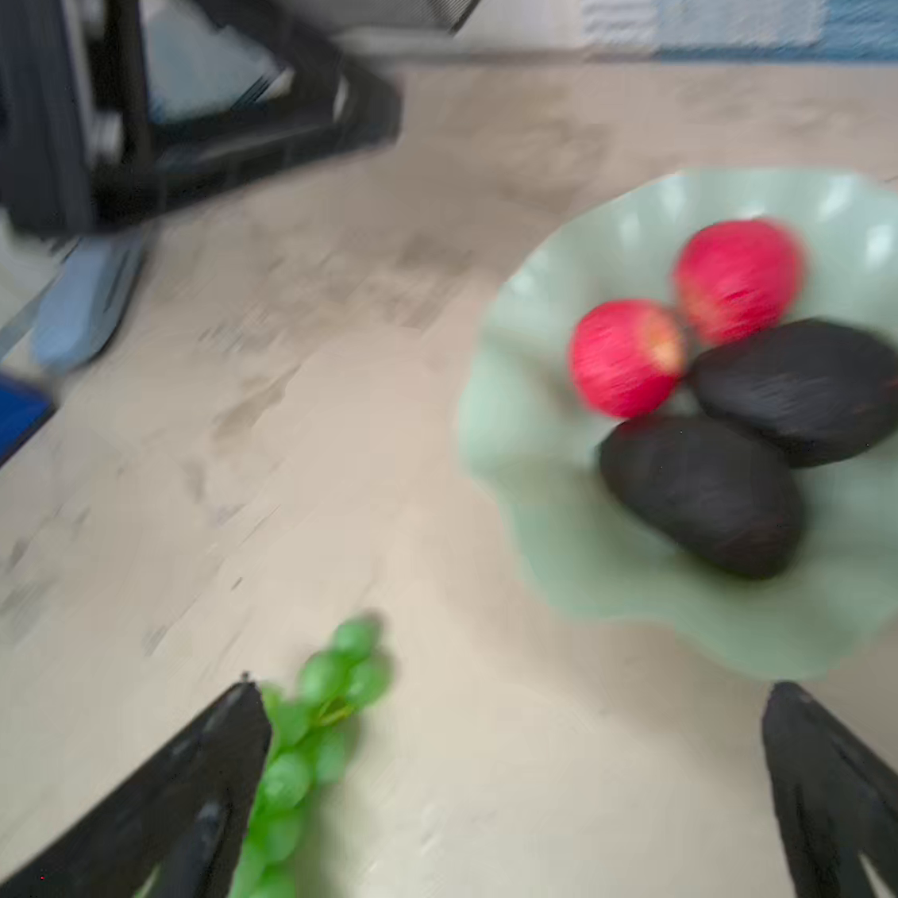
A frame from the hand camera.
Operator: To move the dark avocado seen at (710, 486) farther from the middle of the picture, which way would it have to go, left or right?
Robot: right
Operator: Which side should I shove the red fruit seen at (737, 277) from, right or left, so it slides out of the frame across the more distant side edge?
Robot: right
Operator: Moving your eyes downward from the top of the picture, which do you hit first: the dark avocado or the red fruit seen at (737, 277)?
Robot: the red fruit
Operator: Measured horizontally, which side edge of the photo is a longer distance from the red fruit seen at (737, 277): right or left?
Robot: left
